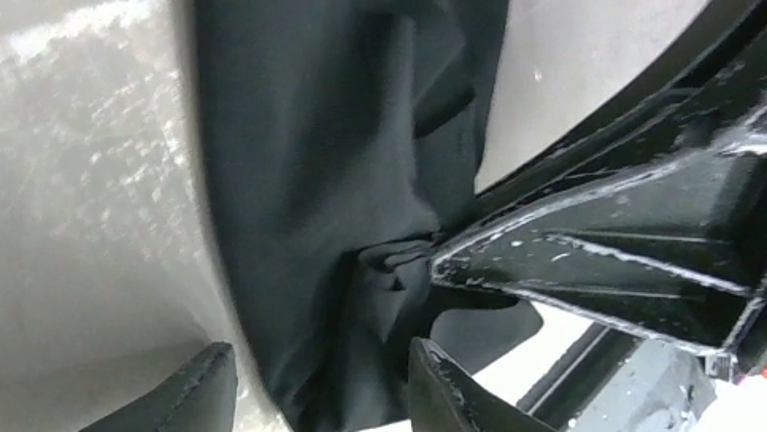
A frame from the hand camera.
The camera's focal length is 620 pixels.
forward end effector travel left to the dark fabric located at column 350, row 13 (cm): 6.1
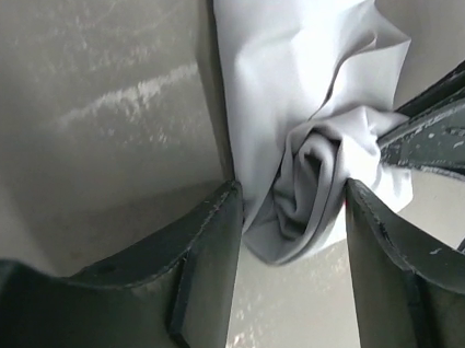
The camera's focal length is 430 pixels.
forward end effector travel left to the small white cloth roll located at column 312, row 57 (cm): 3.8
